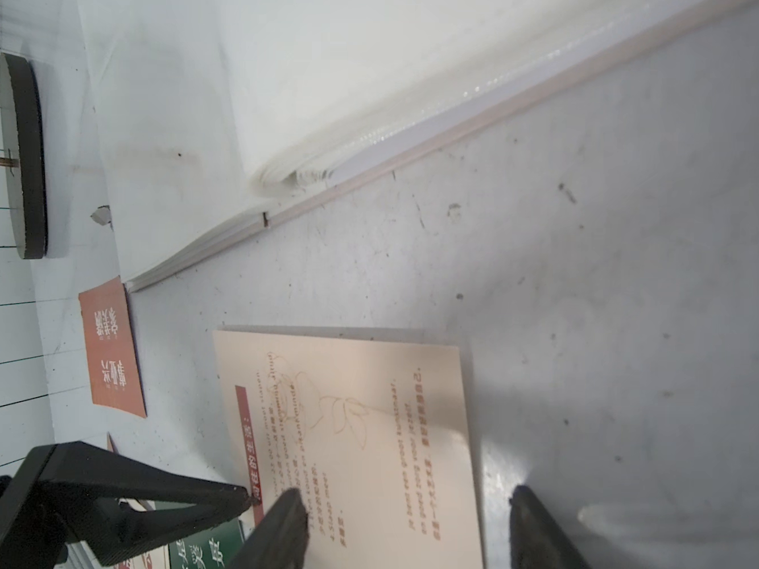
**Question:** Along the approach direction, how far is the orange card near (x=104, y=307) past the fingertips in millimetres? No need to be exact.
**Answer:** 220 mm

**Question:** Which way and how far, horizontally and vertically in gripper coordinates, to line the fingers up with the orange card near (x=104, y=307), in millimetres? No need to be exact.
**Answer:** 258 mm left and 68 mm down

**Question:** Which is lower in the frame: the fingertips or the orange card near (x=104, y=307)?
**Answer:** the fingertips

